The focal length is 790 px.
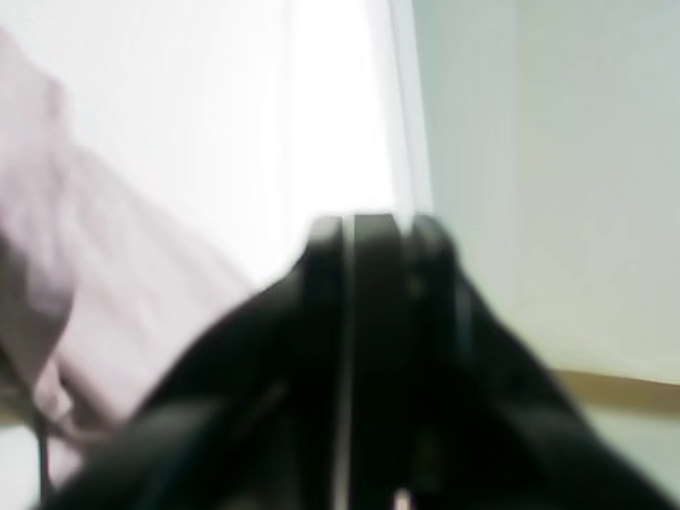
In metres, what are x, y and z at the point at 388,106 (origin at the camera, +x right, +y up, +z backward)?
(0.044, 0.130, -0.712)

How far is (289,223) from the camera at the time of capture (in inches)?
20.11

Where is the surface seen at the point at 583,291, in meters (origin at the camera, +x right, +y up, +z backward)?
(0.294, -0.045, -0.945)

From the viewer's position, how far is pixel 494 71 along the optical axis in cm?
78.3

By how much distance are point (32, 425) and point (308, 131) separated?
296 millimetres

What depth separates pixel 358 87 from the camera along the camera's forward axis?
63.1cm

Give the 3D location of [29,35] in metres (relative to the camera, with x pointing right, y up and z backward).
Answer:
(-0.109, 0.076, -0.286)

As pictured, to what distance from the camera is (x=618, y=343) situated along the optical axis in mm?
985

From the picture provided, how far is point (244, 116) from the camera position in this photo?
448 millimetres

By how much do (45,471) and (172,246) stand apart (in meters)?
0.121

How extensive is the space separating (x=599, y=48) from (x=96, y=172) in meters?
0.557

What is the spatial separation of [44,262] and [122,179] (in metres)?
0.107

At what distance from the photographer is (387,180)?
2.338 feet

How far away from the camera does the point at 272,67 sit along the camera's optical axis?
47.8 centimetres

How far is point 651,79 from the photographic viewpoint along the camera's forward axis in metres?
0.737

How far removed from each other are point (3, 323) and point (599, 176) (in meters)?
0.702

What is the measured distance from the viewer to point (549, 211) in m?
0.878
